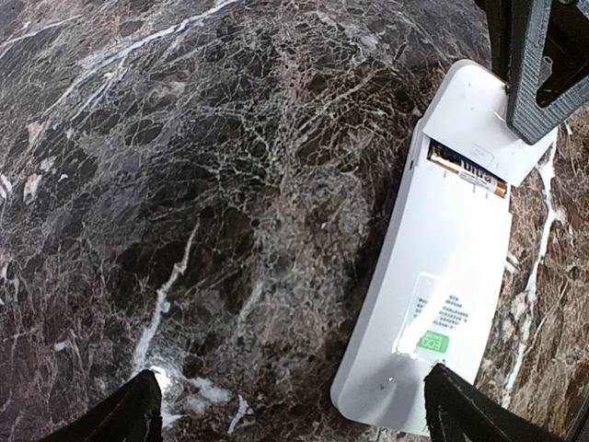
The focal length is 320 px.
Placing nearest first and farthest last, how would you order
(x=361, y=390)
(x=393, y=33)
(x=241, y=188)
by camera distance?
(x=361, y=390) < (x=241, y=188) < (x=393, y=33)

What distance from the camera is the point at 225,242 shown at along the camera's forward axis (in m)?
0.126

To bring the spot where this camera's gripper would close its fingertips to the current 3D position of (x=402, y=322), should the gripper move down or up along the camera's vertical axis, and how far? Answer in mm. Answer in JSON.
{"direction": "up", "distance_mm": 18}

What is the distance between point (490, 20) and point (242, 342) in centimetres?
17.9

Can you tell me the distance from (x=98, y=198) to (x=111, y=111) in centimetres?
4.7

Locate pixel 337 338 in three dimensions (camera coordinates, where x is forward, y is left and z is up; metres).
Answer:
(0.119, -0.020, -0.046)

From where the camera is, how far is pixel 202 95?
0.468ft

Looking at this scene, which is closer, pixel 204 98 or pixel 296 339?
pixel 296 339

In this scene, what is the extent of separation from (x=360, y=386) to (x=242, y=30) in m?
0.181

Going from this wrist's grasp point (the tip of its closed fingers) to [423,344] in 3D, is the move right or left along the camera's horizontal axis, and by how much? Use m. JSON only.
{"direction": "right", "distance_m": 0.048}

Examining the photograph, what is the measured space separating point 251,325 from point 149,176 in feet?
0.257

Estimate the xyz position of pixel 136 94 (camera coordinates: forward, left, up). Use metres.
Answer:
(0.142, 0.078, 0.066)

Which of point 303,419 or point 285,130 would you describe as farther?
point 285,130

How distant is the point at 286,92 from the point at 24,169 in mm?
148

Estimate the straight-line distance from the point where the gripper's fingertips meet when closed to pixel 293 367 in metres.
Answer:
0.024

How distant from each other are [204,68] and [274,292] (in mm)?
116

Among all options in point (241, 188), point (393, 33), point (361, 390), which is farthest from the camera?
point (393, 33)

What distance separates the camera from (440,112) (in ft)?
0.364

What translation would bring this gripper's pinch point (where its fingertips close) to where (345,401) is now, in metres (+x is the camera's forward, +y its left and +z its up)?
(0.005, -0.018, -0.009)

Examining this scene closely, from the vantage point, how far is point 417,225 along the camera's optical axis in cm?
11.4

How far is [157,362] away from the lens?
0.113 m

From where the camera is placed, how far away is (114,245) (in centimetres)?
12.3

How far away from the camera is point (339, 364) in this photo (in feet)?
0.383

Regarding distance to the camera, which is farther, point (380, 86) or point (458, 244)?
point (380, 86)

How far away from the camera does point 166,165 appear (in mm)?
133

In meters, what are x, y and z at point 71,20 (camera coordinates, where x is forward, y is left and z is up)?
(0.157, 0.154, 0.144)

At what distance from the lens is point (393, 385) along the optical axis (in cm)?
9.9
